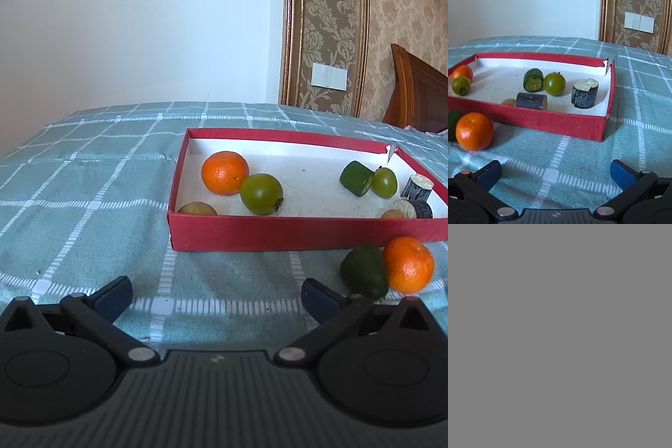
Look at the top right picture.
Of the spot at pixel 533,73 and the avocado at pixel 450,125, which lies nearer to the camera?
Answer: The avocado at pixel 450,125
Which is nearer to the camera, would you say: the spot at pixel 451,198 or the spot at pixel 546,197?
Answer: The spot at pixel 451,198
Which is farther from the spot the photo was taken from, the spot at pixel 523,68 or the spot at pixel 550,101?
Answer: The spot at pixel 523,68
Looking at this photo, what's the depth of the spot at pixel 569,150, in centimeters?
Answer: Roughly 17.3 centimeters
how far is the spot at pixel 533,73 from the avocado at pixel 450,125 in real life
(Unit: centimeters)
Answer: Roughly 14.4 centimeters
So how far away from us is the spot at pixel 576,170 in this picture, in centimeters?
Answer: Roughly 15.3 centimeters
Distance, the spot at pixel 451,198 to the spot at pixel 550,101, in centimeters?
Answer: Roughly 20.2 centimeters
